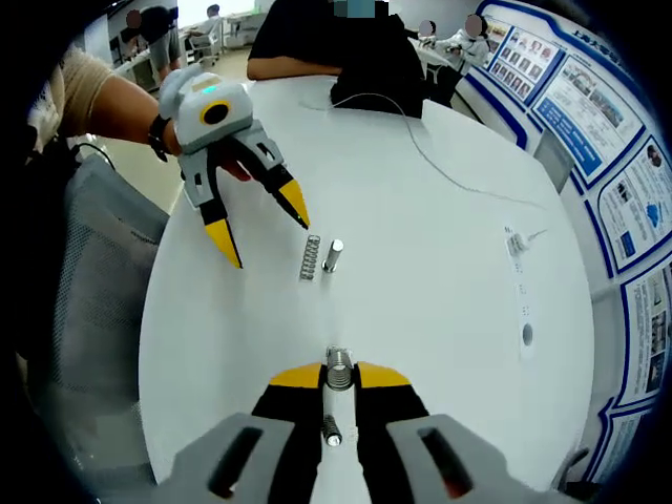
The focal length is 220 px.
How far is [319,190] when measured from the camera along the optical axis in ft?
0.988

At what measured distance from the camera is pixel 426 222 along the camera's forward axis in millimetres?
316

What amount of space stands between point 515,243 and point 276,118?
1.681 ft

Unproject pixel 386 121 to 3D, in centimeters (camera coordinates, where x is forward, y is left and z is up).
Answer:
(41.5, -10.3, 30.6)

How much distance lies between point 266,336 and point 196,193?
0.523ft

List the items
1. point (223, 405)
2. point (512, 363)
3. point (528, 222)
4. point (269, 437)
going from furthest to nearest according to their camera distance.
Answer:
point (528, 222) → point (512, 363) → point (223, 405) → point (269, 437)

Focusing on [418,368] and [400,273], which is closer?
[418,368]

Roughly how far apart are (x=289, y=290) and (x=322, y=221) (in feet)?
0.328

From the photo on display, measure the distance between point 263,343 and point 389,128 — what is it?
0.450 m

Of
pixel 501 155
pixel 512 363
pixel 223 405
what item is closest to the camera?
pixel 223 405

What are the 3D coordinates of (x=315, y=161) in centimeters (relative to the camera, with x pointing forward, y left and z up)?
(32.4, 3.9, 15.5)

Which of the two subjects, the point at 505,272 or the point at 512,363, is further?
the point at 505,272

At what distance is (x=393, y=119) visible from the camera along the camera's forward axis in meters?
0.424

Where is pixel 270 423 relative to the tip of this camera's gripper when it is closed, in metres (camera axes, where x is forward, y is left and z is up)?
(-0.074, 0.025, 0.012)

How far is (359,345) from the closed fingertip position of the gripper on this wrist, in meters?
0.111

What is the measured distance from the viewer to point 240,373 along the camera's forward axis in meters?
0.195

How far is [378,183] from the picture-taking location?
32.8 centimetres

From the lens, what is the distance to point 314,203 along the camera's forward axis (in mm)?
291

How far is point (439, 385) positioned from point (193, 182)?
1.156 ft

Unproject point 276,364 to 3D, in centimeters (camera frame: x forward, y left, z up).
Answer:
(20.6, 6.6, -11.0)

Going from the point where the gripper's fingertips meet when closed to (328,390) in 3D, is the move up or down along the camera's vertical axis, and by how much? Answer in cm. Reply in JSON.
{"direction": "down", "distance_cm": 7.6}

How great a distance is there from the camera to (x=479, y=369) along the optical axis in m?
0.240

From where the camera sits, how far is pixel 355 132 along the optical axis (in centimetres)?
37.3

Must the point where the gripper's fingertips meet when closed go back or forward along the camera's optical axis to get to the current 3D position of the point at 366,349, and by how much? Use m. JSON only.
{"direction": "forward", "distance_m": 0.104}

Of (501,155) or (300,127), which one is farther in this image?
(501,155)

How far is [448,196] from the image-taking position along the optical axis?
350 mm

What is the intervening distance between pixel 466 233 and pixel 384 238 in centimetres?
15.6
